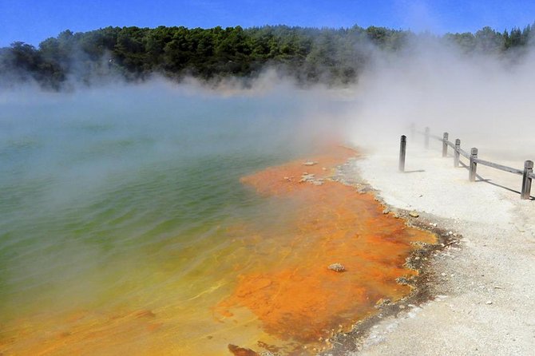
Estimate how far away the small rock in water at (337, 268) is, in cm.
555.9
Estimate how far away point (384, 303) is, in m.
4.65
